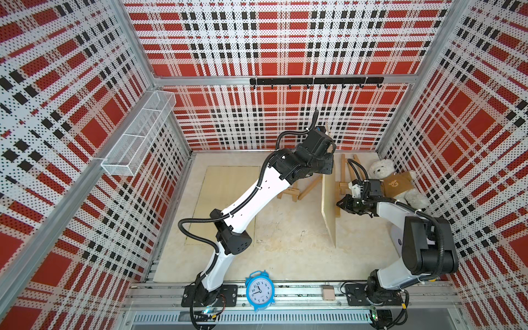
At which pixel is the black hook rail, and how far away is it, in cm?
(288, 81), 89.6 cm
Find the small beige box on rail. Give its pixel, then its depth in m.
(328, 293), 0.740 m
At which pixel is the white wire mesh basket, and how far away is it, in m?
(126, 158), 0.692 m
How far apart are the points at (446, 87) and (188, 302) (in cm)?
127.2
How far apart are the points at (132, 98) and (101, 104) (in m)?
0.168
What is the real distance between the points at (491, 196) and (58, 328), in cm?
128.0
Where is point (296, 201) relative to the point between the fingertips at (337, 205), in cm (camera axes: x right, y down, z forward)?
-18.6, -0.9, 6.7
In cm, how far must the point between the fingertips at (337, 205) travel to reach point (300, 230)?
20.7
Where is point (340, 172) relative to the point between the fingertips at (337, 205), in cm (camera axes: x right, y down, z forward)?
7.4, -15.4, 19.0
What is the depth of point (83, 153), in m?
0.596
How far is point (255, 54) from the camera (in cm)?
84.1
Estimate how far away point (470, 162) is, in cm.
68.9
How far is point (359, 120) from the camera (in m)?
1.129
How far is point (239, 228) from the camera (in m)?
0.489
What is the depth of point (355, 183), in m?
0.881
